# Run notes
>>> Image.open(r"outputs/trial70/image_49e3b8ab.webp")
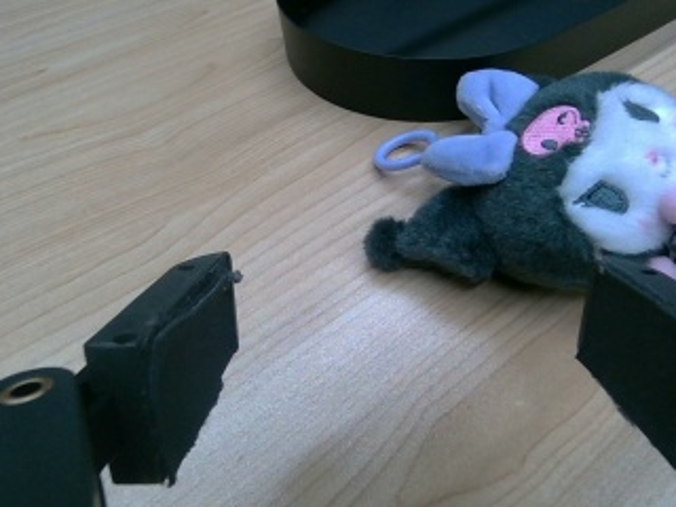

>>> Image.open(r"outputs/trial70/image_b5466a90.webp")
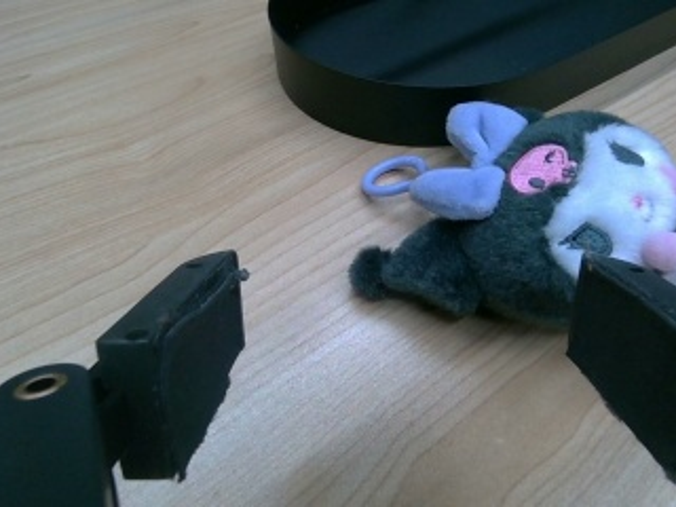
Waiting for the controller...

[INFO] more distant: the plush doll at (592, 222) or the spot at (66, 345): spot at (66, 345)
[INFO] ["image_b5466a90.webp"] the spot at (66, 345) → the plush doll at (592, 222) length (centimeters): 16.6
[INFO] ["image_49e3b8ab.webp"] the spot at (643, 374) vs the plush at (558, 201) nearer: spot at (643, 374)
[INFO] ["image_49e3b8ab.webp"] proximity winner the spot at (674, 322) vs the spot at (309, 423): spot at (674, 322)
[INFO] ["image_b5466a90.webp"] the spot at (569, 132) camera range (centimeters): 13.4
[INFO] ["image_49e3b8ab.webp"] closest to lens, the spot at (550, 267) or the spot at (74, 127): spot at (550, 267)
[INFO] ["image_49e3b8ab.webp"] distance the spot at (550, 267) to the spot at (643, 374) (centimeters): 5.8
